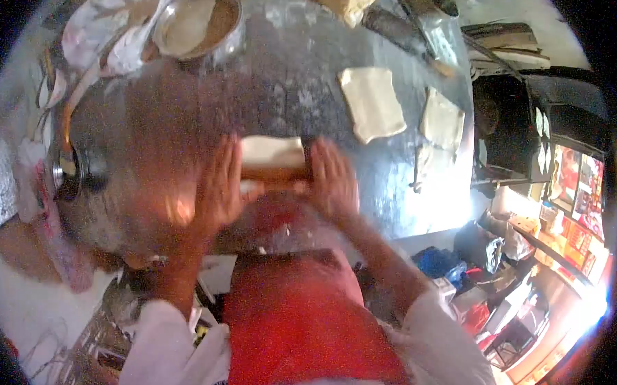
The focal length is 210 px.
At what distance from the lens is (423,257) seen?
157.0cm

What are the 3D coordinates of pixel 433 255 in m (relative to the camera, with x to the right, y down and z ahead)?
(1.103, 0.539, 1.560)

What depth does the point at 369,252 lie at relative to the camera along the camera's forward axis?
381 millimetres

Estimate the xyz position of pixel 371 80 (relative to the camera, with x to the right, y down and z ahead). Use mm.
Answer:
(143, -253, 414)

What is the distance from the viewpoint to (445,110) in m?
0.459

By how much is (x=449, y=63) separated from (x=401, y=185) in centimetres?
41.6

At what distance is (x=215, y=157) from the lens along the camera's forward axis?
36.3 centimetres

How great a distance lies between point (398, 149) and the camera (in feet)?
1.537

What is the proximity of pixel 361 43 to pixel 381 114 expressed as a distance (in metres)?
0.176

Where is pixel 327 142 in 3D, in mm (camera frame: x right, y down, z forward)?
(40, -102, 421)

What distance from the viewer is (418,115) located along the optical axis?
1.486 feet

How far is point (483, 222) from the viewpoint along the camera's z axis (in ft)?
5.030

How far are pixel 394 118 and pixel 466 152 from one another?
30.0 centimetres

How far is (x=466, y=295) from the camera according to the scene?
113.8cm

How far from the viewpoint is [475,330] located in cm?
83.3
